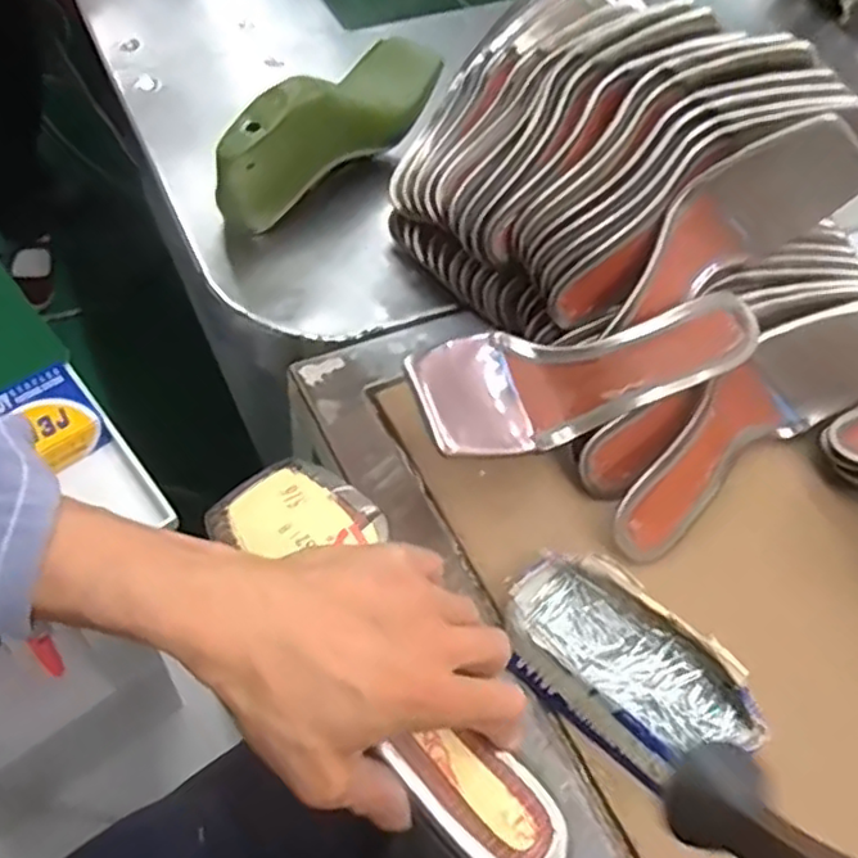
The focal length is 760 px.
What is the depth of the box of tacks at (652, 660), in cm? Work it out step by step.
Opposite edges: (534, 564), (757, 751)
Physical size ≈ 15.6 cm
Size in pixels = √((757 − 534)² + (751 − 564)²) = 291 px
Depth = focal length × physical size ÷ size in pixels = 760 × 15.6 ÷ 291 = 40.7 cm
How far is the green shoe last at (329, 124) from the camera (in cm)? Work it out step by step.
Opposite edges: (215, 200), (436, 53)
Physical size ≈ 21.3 cm
Size in pixels = √((436 − 215)² + (200 − 53)²) = 265 px
Depth = focal length × physical size ÷ size in pixels = 760 × 21.3 ÷ 265 = 61.1 cm
